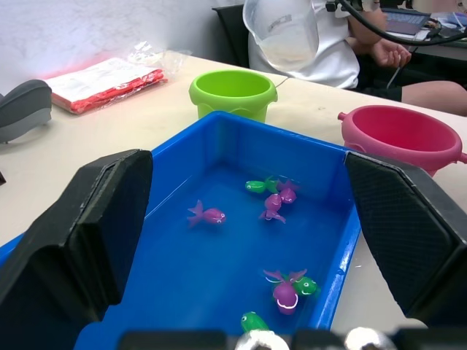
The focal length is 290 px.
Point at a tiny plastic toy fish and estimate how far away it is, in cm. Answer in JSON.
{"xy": [273, 203], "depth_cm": 29.4}
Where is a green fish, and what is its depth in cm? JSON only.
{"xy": [252, 322], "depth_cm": 19.4}
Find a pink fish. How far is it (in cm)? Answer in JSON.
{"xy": [213, 215], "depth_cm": 28.8}
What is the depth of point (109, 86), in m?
0.550
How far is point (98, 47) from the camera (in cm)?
67.3
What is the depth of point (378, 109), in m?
0.338
